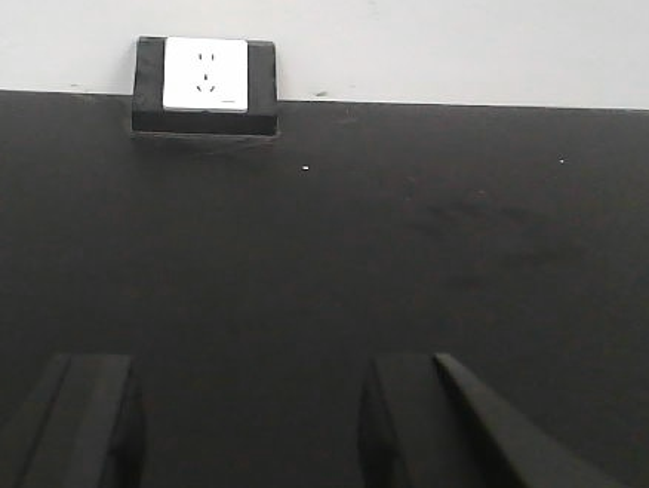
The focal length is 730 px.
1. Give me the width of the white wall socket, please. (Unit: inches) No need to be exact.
3 inches
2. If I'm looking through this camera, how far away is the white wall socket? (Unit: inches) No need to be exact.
30 inches
